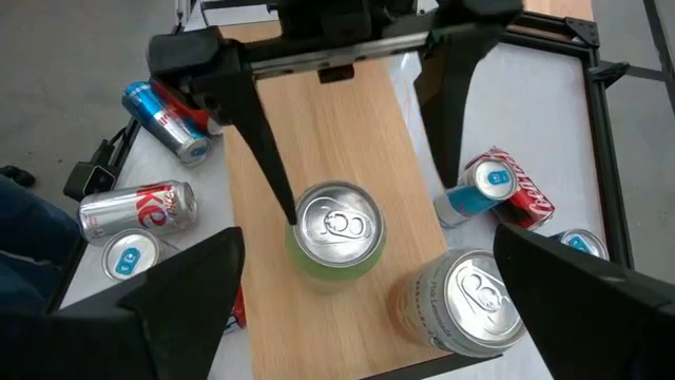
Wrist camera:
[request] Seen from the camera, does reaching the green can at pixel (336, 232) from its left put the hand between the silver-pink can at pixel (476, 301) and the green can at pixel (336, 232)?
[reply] no
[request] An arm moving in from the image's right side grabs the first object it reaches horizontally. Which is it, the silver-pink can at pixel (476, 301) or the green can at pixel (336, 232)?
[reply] the silver-pink can
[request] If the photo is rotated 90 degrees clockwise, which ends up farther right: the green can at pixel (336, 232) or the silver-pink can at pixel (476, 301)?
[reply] the green can
